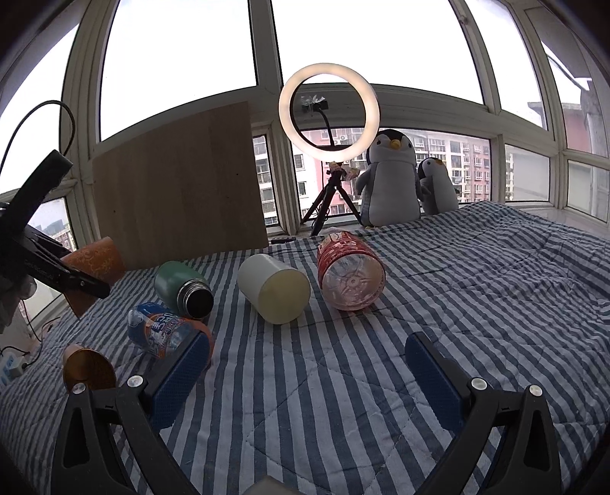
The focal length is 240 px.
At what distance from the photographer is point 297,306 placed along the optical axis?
0.31 metres

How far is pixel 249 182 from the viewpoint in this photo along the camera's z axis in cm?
56.9

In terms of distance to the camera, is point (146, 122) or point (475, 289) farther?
point (146, 122)

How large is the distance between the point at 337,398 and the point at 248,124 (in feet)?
2.04

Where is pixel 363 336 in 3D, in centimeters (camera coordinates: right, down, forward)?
(6.6, 8.3, 25.6)

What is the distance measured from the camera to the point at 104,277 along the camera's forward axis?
6.99 inches

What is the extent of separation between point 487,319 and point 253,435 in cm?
29.3

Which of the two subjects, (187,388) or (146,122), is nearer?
(187,388)

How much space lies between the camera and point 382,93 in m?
0.55

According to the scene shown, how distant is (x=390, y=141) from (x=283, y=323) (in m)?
0.56

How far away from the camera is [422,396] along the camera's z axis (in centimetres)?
16.4

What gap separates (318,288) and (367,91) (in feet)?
1.36

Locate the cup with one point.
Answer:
[97,262]

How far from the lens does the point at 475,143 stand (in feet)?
2.26

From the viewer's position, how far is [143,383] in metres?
0.06

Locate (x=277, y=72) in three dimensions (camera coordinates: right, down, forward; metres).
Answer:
(-0.082, -0.554, 0.508)

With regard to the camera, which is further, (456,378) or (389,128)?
(389,128)

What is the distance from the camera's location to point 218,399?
19.0 cm

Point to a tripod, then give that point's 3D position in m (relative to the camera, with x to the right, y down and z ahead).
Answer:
[325,200], at (0.048, -0.163, 0.588)
